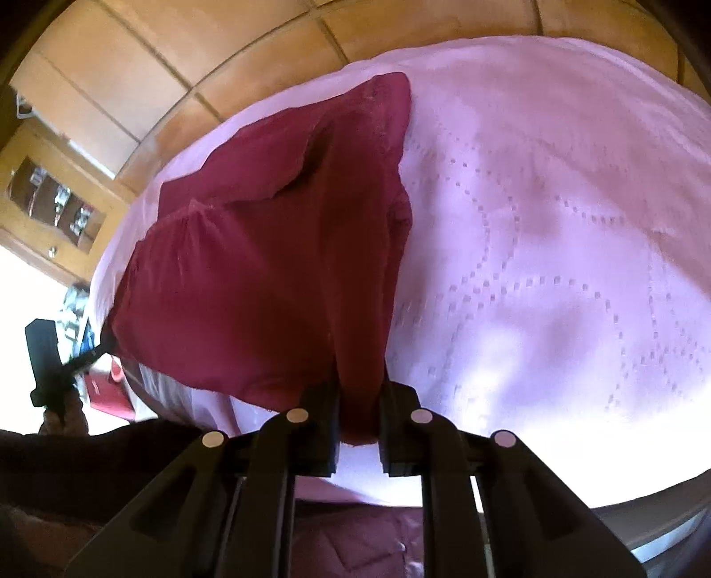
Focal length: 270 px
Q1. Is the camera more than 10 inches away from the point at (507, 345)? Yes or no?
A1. no

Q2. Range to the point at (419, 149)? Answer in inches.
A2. The z-distance from the camera to the point at (419, 149) is 7.8 inches.

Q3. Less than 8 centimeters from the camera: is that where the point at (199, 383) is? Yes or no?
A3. no

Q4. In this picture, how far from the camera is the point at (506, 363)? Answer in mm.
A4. From the lens, the point at (506, 363) is about 118 millimeters away.

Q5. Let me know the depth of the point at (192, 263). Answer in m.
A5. From the viewpoint of this photo, the point at (192, 263) is 0.208 meters away.

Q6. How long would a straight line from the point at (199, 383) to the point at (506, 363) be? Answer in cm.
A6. From the point at (199, 383) to the point at (506, 363) it is 20.2 centimeters.

